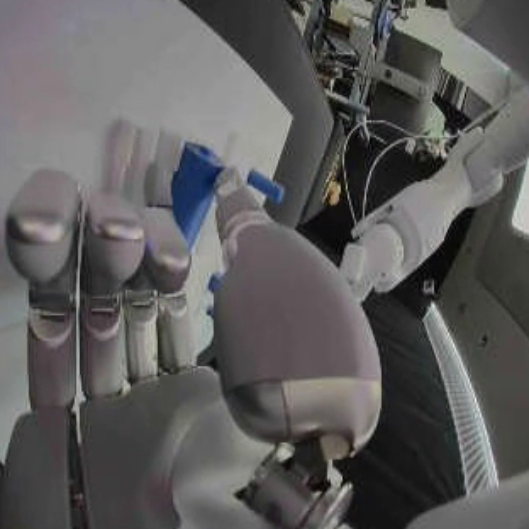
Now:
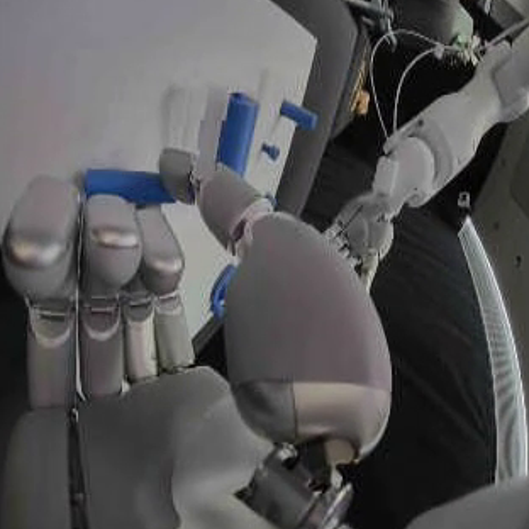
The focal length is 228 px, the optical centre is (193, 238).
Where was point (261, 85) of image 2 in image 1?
[228, 147]
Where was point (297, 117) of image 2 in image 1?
[265, 189]
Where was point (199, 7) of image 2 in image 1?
[163, 45]
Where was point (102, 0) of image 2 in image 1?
[55, 7]
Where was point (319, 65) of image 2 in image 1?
[293, 143]
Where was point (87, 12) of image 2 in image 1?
[37, 15]
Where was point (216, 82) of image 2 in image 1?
[171, 128]
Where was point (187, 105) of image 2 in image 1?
[136, 148]
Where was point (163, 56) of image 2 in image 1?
[114, 86]
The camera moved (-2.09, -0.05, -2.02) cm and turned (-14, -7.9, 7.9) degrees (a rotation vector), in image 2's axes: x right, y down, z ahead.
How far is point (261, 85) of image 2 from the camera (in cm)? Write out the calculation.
Same point in image 1: (228, 147)
Lens distortion: too large to triangulate
Estimated depth ≈ 19.8 cm
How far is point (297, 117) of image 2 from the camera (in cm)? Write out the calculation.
Same point in image 1: (265, 189)
Lens distortion: too large to triangulate
Estimated depth ≈ 23.1 cm
